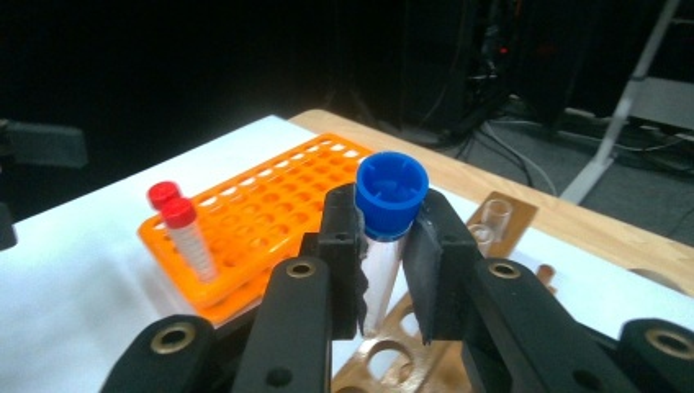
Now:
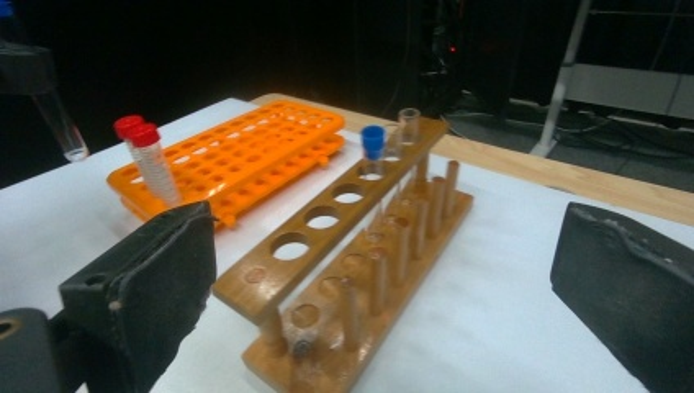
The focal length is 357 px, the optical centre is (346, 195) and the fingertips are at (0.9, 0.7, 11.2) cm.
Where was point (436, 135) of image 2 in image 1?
[525, 223]
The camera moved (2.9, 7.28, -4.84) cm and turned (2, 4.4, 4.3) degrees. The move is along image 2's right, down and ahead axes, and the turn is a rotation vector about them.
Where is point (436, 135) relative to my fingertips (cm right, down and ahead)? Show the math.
In image 1: (525, 223)
Lens distortion: small
Without the rotation = (525, 223) rotated by (-2, -4.4, -4.3) degrees = (494, 222)
Shift in y = 222 - 135 = 87 px
Pixels from centre = 222 - 195 = 27 px
Depth = (focal length * move down - pixels from centre * move ahead) / shift = (357 * 7.28 - 27 * (-4.84)) / 87 = (2598.96 - (-130.68)) / 87 = 2729.64 / 87 = 31.4 cm
Right of the camera = (x - centre x) * depth / focal length = (436 - 346) * 31.4 / 357 = 7.9 cm
Down from the camera = (y - centre y) * depth / focal length = (135 - 195) * 31.4 / 357 = -5.3 cm
Offset = (right, down, depth) - fingertips = (7.9, -5.3, 31.4) - (0.9, 0.7, 11.2) = (7.0, -6.0, 20.2) cm
If I closed now, would that point be between the fingertips? no
